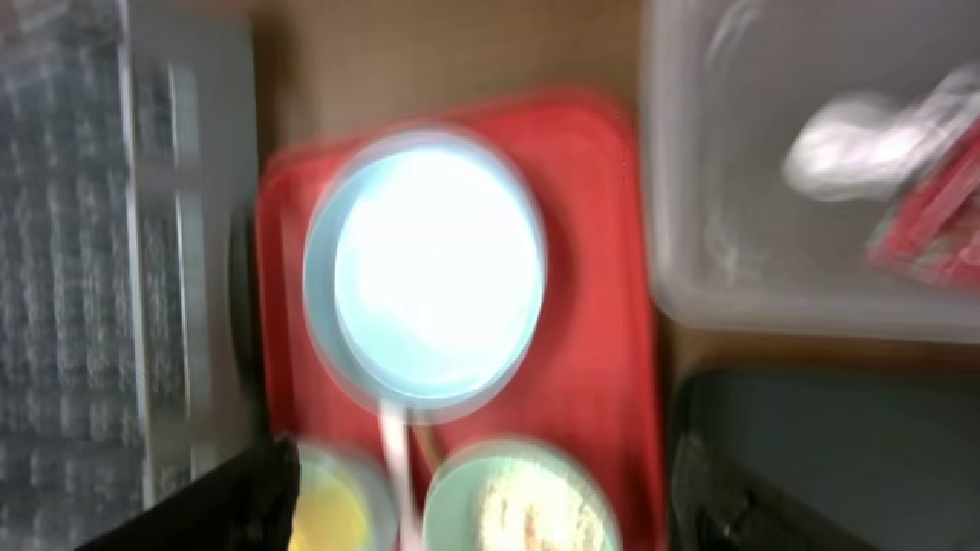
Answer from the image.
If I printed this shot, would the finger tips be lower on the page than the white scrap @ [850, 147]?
Yep.
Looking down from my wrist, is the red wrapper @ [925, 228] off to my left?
nope
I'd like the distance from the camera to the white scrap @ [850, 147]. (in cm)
About 23.2 cm from the camera.
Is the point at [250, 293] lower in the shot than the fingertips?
Nope.
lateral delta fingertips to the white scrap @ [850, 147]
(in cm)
Approximately 17.1 cm right.
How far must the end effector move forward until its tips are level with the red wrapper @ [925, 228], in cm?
15.2 cm along the approach axis.
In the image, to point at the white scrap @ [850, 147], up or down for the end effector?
Head up to aim at the white scrap @ [850, 147].
